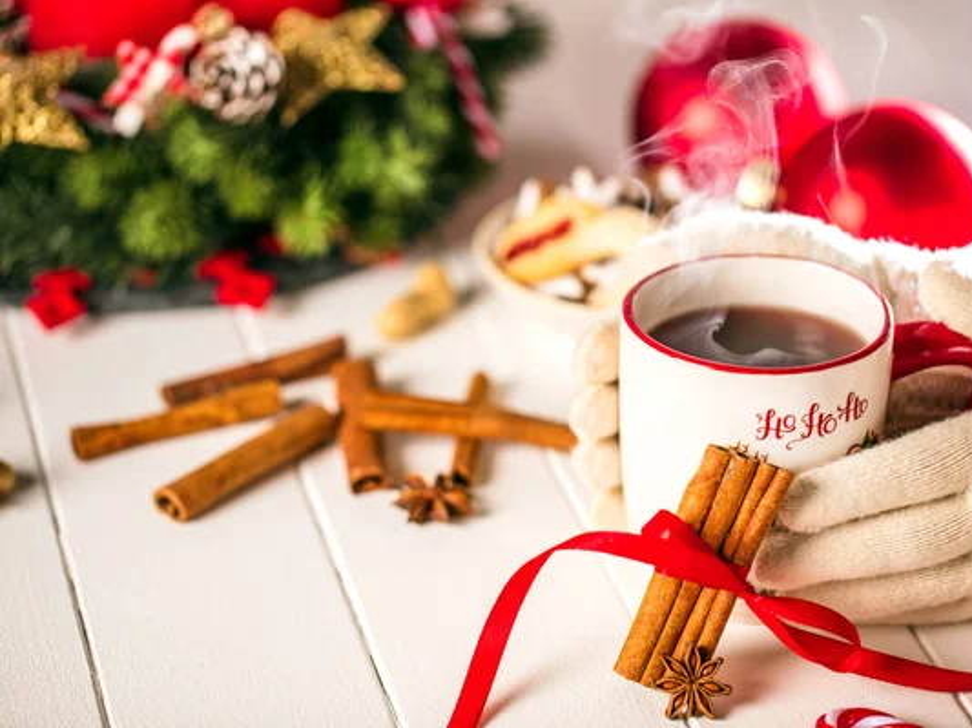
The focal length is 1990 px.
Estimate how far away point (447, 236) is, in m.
0.892
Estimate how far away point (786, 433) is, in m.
0.589
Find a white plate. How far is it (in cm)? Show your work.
Pixel: (526, 294)
Edge pixels: (475, 230), (579, 334)
Apparent size = sqrt((579 - 475)**2 + (334 - 230)**2) = 147 px
Real size ~ 5.7 cm
Distance = focal length * real size / apparent size = 1990 * 5.7 / 147 = 77.2 cm
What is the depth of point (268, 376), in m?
0.763
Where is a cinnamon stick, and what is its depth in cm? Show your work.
Pixel: (666, 584)
Edge pixels: (626, 677), (719, 447)
Apparent size = sqrt((719 - 626)**2 + (677 - 447)**2) = 248 px
Real size ~ 7.4 cm
Distance = focal length * real size / apparent size = 1990 * 7.4 / 248 = 59.4 cm
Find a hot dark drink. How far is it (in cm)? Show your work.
Pixel: (757, 336)
Edge pixels: (650, 331), (865, 342)
Apparent size = sqrt((865 - 650)**2 + (342 - 331)**2) = 215 px
Real size ~ 6.7 cm
Distance = focal length * real size / apparent size = 1990 * 6.7 / 215 = 62.0 cm
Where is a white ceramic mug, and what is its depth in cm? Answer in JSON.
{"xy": [766, 395], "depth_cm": 58.1}
